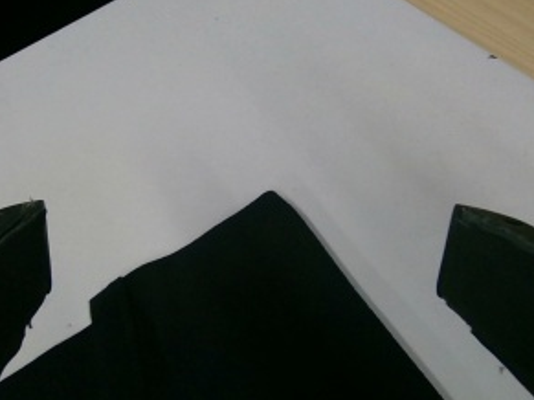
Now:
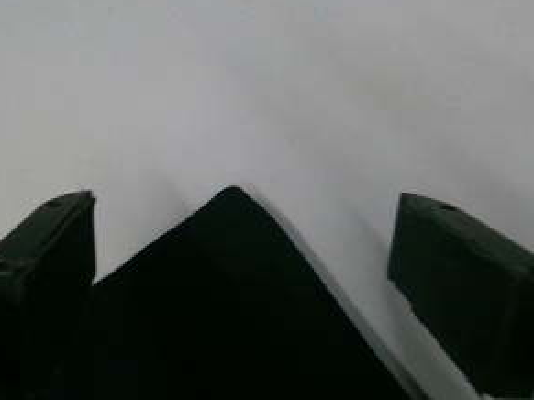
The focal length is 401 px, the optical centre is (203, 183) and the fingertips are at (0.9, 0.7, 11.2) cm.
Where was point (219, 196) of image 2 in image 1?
[259, 199]
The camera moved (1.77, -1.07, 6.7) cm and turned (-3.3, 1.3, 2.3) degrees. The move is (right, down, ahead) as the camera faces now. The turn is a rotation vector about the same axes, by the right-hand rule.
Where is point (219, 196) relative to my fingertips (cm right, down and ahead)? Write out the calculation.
Same point in image 1: (259, 199)
Lens distortion: small
With the camera's turn undone = (259, 199) rotated by (3.3, -1.3, -2.3) degrees = (250, 174)
Disparity in x = 250 - 219 = 31 px
Pixels from centre = 250 - 203 = 47 px
Depth = (focal length * move right - pixels from centre * move ahead) / disparity = (401 * 1.77 - 47 * 6.7) / 31 = (709.77 - 314.9) / 31 = 394.87 / 31 = 12.7 cm
Right of the camera = (x - centre x) * depth / focal length = (219 - 203) * 12.7 / 401 = 0.5 cm
Down from the camera = (y - centre y) * depth / focal length = (196 - 183) * 12.7 / 401 = 0.4 cm
Offset = (right, down, depth) - fingertips = (0.5, 0.4, 12.7) - (0.9, 0.7, 11.2) = (-0.4, -0.3, 1.5) cm
Would the fingertips close on that exact spot? maybe
